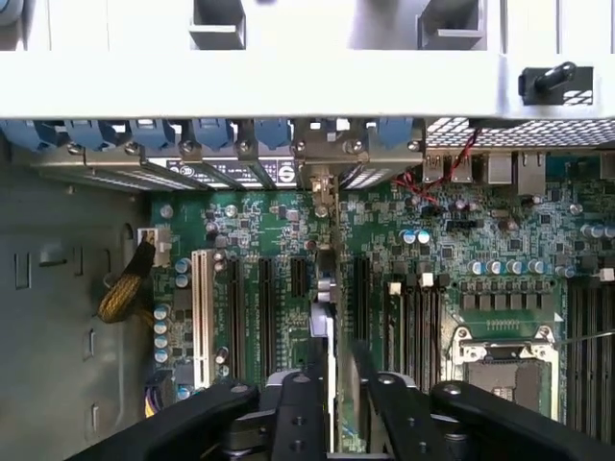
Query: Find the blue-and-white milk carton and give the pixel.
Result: can't see any blue-and-white milk carton
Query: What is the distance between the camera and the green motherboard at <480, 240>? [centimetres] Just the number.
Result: 24.9
